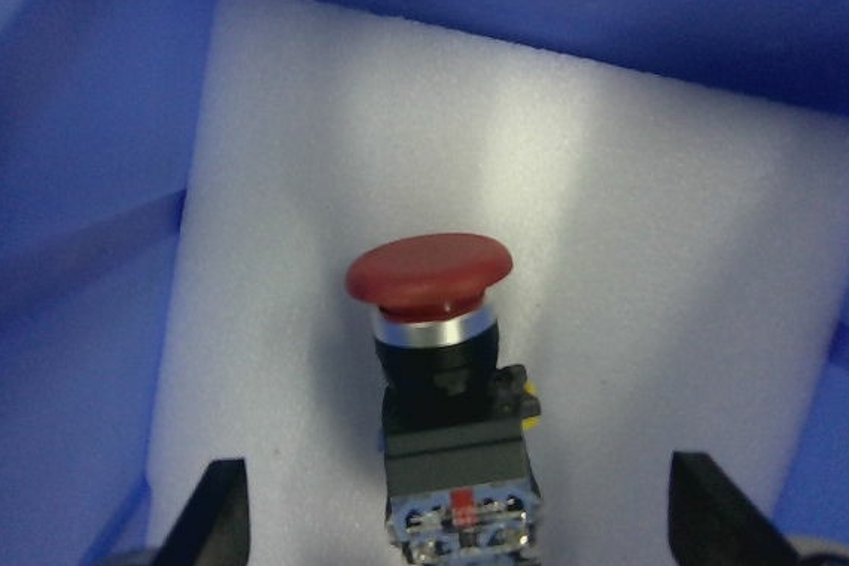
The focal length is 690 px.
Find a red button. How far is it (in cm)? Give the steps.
Position in the image: (429, 276)
Endpoints: (345, 284), (510, 272)
Size in pixels = √((510 − 345)² + (284 − 272)²) = 165 px
Actual size ≈ 4.0 cm
Distance = focal length × actual size / size in pixels = 690 × 4.0 / 165 = 16.7 cm
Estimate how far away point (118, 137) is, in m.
0.130
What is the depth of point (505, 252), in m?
0.176
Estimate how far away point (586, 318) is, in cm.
18.5
